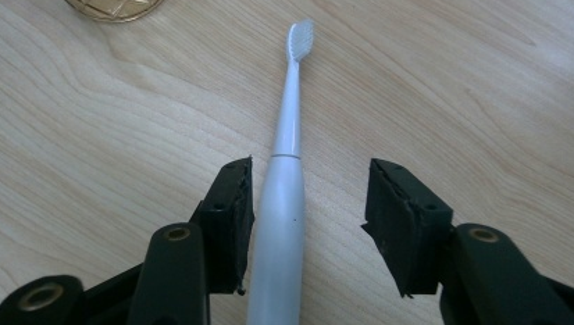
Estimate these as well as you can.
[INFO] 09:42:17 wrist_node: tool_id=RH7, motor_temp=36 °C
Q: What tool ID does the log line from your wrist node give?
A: The log line gives the tool ID as RH7.
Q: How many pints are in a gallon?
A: Eight pints.
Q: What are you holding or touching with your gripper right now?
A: Nothing.
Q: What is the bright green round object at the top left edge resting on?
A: It's gold, not green; a wood-grain surface.
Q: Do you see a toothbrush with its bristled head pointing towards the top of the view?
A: Yes, the toothbrush's head is towards the top of the view.
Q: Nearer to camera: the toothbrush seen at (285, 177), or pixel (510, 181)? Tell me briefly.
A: Looks like the toothbrush seen at (285, 177).
